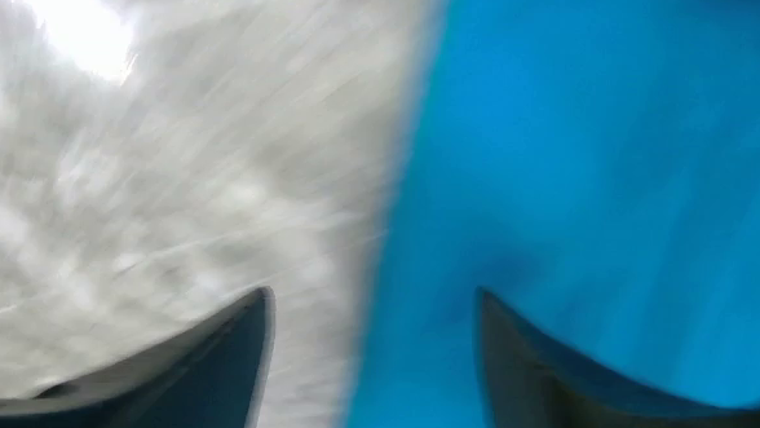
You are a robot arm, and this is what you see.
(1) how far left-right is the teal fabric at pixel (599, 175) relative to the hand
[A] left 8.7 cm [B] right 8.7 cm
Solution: B
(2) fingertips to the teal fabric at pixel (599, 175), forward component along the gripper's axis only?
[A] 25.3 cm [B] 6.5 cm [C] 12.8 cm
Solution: B
